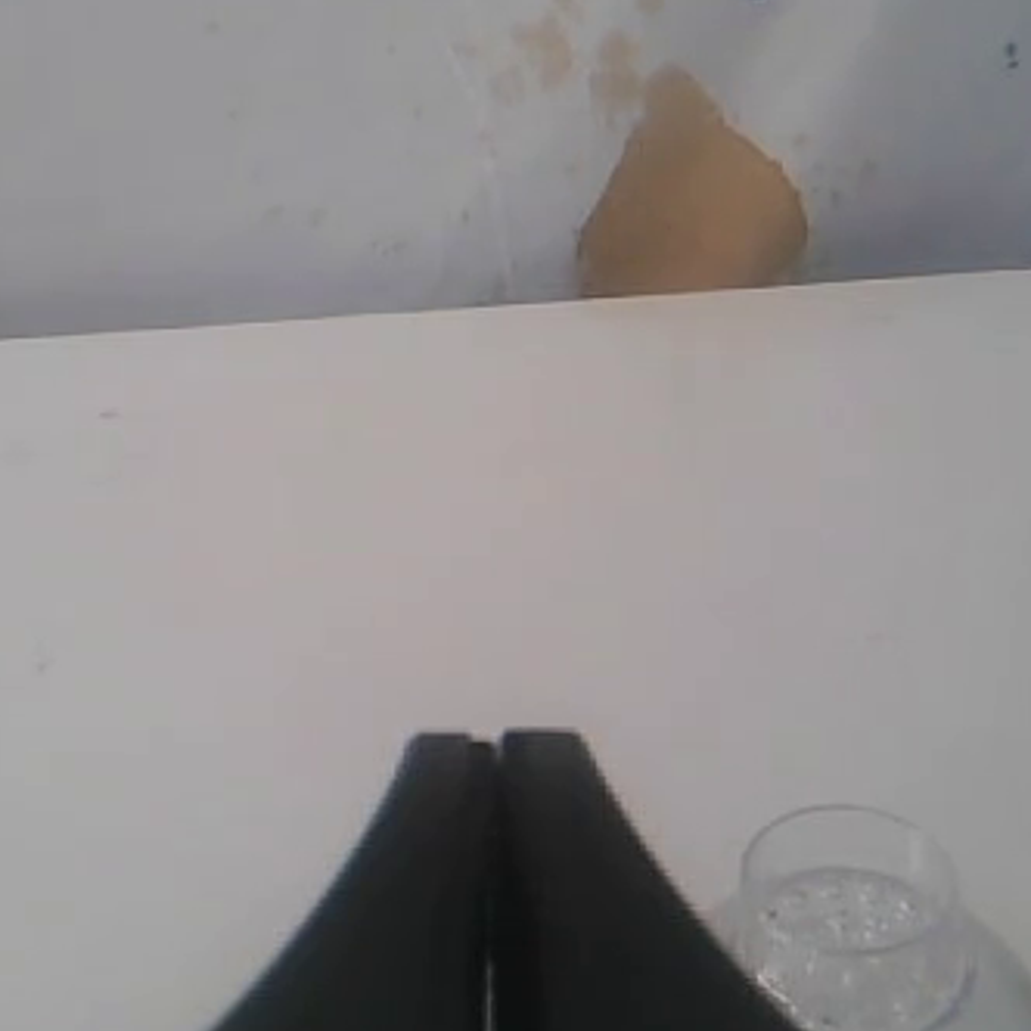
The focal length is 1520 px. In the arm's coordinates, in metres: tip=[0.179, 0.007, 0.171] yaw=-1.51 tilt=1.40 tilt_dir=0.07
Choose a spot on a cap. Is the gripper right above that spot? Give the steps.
Cap: at (883, 961)
Spot straight below the gripper: below the image
Offset right in the image ≈ 0.063 m
Offset up in the image ≈ 0.111 m
Image right, in the arm's axes = (cos(yaw), sin(yaw)) = (cos(-1.51), sin(-1.51)) = (0.061, -0.998)
Image up, in the arm's axes = (-sin(yaw), cos(yaw)) = (0.998, 0.061)
Move = offset right × image right + offset up × image up = 0.063 × (0.061, -0.998) + 0.111 × (0.998, 0.061) = (0.115, -0.056) m
Goal = tip + move = (0.179, 0.007) + (0.115, -0.056) = (0.294, -0.049) m
Distance to move = √(0.115² + (-0.056)²) = 0.128 m
Lined up (within 0.02 m)? 0.128 ≥ 0.02, so no
